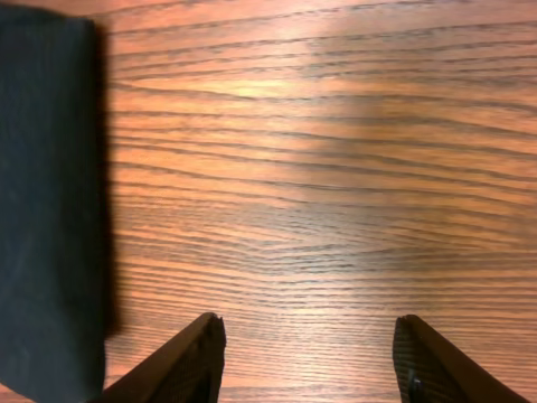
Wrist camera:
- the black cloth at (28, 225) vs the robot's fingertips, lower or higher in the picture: Higher.
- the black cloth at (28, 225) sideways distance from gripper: Left: 5 in.
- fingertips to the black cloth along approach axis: 3 in.
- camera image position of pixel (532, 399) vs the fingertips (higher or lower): Lower.
